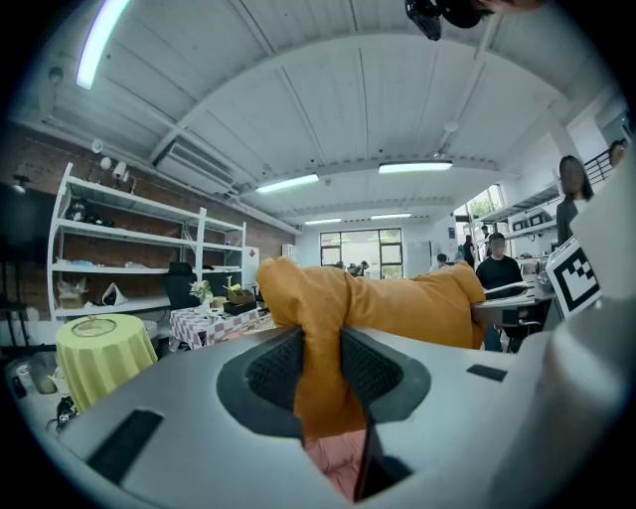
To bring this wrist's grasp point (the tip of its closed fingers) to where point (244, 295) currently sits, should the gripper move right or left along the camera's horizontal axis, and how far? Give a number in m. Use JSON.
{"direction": "left", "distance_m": 0.720}

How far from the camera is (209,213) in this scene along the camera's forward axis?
8.858 ft

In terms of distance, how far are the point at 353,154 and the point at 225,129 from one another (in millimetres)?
1975

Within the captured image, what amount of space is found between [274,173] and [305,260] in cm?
332.2

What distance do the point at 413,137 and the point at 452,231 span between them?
4.561 metres

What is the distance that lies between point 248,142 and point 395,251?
194.86 inches

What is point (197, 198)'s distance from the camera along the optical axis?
2.396 metres

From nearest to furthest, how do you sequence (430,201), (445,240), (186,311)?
(186,311) → (430,201) → (445,240)

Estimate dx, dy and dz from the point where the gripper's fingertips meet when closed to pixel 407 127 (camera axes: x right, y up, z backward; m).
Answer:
(1.187, 1.777, -1.422)

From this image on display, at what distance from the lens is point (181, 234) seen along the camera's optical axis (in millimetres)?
2092

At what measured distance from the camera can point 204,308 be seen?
113.5 centimetres

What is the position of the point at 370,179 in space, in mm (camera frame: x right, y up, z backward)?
(1090, 1629, -3032)

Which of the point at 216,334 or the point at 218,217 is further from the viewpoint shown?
the point at 218,217

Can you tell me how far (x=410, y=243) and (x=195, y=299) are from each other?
19.130ft

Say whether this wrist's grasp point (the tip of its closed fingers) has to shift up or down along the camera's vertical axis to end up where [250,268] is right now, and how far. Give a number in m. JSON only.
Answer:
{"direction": "down", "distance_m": 0.287}

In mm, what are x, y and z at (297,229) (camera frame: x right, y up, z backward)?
(-854, 910, -5546)

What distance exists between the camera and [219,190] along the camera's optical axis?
2.497 meters

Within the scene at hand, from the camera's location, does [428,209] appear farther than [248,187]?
Yes

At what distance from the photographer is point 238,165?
2.309 m

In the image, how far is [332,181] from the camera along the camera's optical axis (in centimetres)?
314.2

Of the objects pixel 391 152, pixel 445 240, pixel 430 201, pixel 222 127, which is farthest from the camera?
pixel 445 240

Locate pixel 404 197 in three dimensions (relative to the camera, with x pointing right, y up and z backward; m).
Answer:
(2.399, 1.599, -3.822)

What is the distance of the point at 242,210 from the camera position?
3429 mm

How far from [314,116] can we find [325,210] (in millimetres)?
3102

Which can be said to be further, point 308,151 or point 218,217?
point 218,217

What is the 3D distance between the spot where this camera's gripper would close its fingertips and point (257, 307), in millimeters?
1493

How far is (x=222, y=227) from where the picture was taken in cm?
260.1
